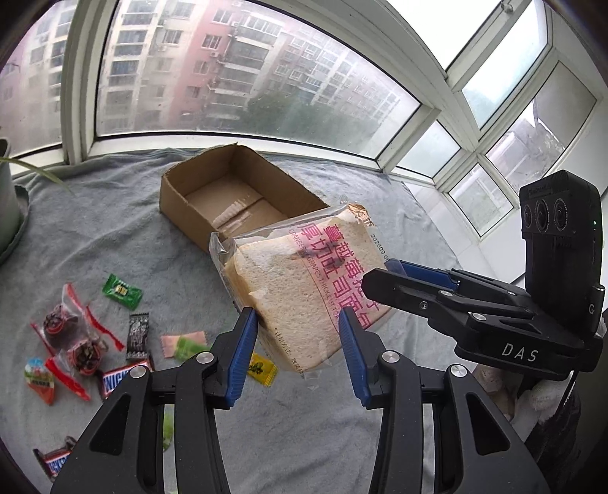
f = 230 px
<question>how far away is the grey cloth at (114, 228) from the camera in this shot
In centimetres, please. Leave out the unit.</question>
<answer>23.0</answer>
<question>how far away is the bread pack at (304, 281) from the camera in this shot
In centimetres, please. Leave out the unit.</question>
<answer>13.1</answer>
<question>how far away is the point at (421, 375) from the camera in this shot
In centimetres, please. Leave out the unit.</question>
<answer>6.6</answer>
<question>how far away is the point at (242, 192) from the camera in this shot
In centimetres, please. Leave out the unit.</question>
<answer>37.0</answer>
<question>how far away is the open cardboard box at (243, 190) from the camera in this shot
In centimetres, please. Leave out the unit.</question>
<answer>37.5</answer>
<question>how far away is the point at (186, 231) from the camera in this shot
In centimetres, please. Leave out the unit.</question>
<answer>27.3</answer>
